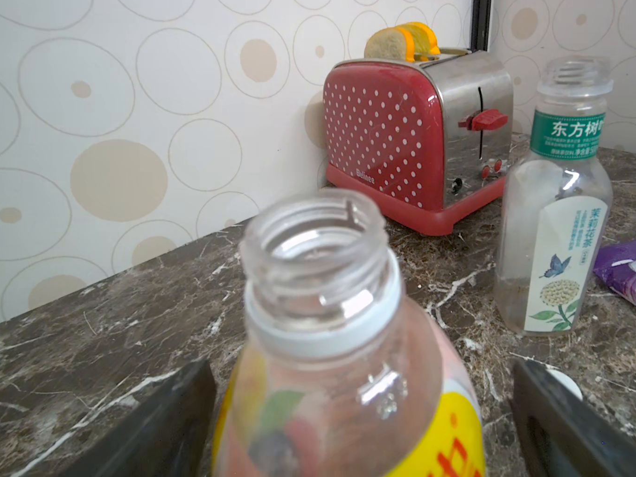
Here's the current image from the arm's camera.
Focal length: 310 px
Q1. The yellow-red label at (x=446, y=456) is the target. Which way does the bottle at (x=558, y=189) have to move in the image to reach it, right or left?
A) left
B) right
A1. A) left

Q2. Along the image's horizontal axis, which side of the green label at (x=564, y=136) do the jaws fall on?
A) right
B) left
A2. B) left

Q3. in terms of distance from the camera, is the yellow-red label at (x=446, y=456) farther or closer than the bottle at (x=558, y=189)?
A) closer
B) farther
A3. A) closer

Q4. The green label at (x=564, y=136) is staying where it is; to get the yellow-red label at (x=446, y=456) there, must it go farther from the camera or closer to it?
A) farther
B) closer
A4. A) farther

Q5. in the photo, does the green label at (x=564, y=136) have to go down or up to get to the yellow-red label at (x=446, y=456)?
A) down
B) up
A5. A) down

Q6. For reaching the bottle at (x=558, y=189), does the yellow-red label at (x=446, y=456) go up or down in the picture?
A) up
B) down
A6. A) up

